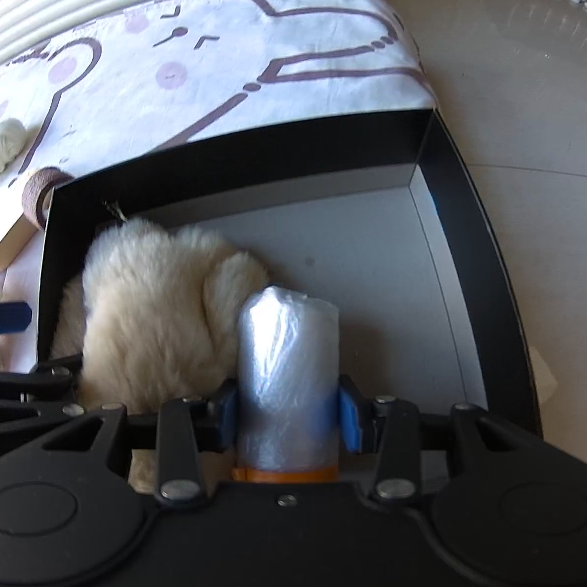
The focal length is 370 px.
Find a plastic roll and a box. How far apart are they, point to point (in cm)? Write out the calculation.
Plastic roll: pixel (287, 439), depth ≈ 11.2 cm
Box: pixel (361, 212), depth ≈ 20.6 cm
Gap across the image ≈ 10.3 cm
Depth gap = 20.6 - 11.2 = 9.4 cm
Total distance = √(gap across the image² + depth gap²) = √(10.3² + 9.4²) = 13.9 cm
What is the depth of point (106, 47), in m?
0.303
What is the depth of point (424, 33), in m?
0.513
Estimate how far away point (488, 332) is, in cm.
14.0
